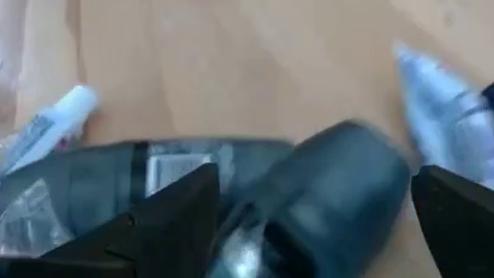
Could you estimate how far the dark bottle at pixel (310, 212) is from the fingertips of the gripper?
1.1 cm
